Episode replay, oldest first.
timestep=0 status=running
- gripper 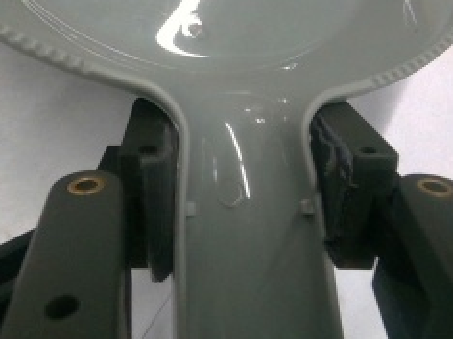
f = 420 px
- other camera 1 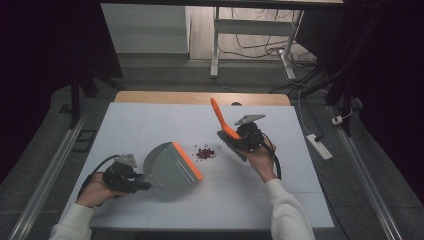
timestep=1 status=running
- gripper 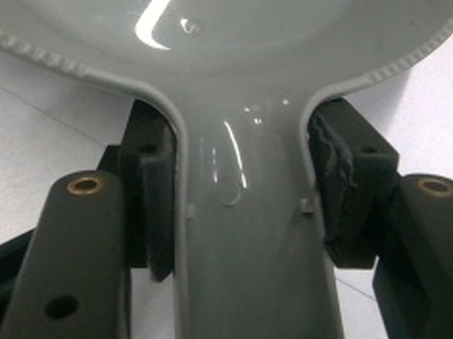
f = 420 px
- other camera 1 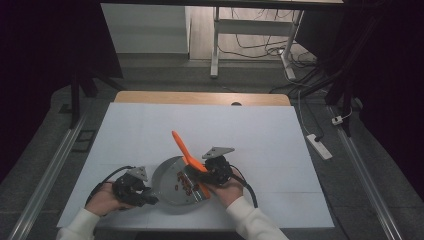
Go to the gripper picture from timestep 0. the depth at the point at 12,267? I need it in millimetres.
73
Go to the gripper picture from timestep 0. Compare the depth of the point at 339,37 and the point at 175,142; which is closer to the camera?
point at 175,142
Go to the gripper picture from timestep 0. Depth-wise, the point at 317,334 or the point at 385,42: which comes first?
point at 317,334
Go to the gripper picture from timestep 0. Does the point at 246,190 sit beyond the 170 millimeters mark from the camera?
no
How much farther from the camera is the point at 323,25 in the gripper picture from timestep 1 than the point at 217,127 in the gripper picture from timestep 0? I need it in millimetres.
26
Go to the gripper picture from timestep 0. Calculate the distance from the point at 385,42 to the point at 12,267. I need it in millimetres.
105
